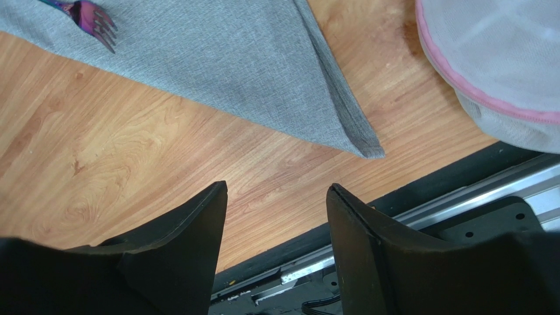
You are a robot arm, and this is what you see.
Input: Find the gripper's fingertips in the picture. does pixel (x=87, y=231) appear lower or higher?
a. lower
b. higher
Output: a
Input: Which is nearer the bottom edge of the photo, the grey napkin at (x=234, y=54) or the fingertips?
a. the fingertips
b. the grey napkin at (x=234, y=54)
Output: a
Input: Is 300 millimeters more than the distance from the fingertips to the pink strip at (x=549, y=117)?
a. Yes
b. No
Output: a
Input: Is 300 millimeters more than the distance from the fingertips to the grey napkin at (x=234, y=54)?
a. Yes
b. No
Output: a
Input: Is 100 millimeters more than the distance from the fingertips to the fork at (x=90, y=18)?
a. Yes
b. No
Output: b
